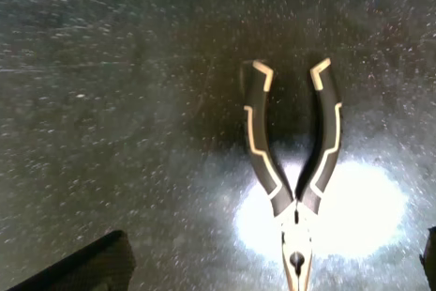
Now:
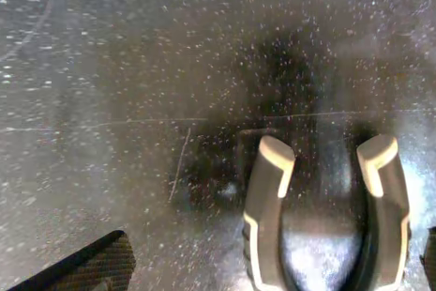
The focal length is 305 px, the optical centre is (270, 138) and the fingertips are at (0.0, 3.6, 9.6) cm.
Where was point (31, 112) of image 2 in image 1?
[118, 52]
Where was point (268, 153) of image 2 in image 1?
[258, 65]
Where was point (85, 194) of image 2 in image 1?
[146, 104]
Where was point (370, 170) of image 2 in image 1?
[314, 74]
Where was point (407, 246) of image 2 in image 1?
[340, 123]
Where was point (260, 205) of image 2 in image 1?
[253, 98]
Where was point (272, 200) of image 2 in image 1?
[260, 92]
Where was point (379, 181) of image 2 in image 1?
[320, 80]
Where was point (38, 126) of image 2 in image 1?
[121, 60]
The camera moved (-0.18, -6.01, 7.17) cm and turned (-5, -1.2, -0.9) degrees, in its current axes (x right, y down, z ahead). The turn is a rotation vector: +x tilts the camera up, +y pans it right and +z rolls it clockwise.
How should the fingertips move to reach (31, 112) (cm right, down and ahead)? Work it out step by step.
Match in image 1: (118, 52)
Lens distortion: small
Corrected for the turn = (118, 52) rotated by (5, 1.2, 0.9) degrees = (123, 21)
Parallax in x = 123 - 31 = 92 px
Pixels from centre = 123 - 270 = -147 px
Depth = (focal length * move right - pixels from centre * move ahead) / parallax = (305 * (-0.18) - (-147) * 7.17) / 92 = (-54.9 - (-1053.99)) / 92 = 999.09 / 92 = 10.9 cm
Right of the camera = (x - centre x) * depth / focal length = (31 - 270) * 10.9 / 305 = -8.5 cm
Down from the camera = (y - centre y) * depth / focal length = (112 - 138) * 10.9 / 305 = -0.9 cm
From the fingertips = (right, down, depth) - fingertips = (-8.5, -0.9, 10.9) - (0.0, 3.6, 9.6) = (-8.5, -4.5, 1.3) cm
Between the fingers? no
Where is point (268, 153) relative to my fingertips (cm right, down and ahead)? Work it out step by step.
Match in image 1: (258, 65)
Lens distortion: small
Corrected for the turn = (258, 65) rotated by (5, 1.2, 0.9) degrees = (266, 36)
Parallax in y = 36 - 153 = -117 px
Pixels from centre = 36 - 138 = -102 px
Depth = (focal length * move down - pixels from centre * move ahead) / parallax = (305 * (-6.01) - (-102) * 7.17) / (-117) = (-1833.05 - (-731.34)) / (-117) = -1101.71 / (-117) = 9.4 cm
Right of the camera = (x - centre x) * depth / focal length = (268 - 270) * 9.4 / 305 = -0.1 cm
Down from the camera = (y - centre y) * depth / focal length = (153 - 138) * 9.4 / 305 = 0.5 cm
From the fingertips = (right, down, depth) - fingertips = (-0.1, 0.5, 9.4) - (0.0, 3.6, 9.6) = (-0.1, -3.1, -0.2) cm
Between the fingers? no
